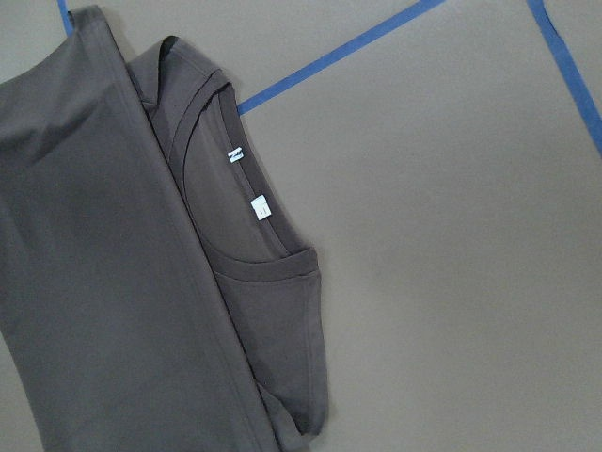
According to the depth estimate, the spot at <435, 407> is 316 mm from the camera.
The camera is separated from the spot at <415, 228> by 325 mm.
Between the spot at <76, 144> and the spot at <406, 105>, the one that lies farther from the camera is the spot at <76, 144>.
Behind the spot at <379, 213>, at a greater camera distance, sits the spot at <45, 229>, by 130 mm.
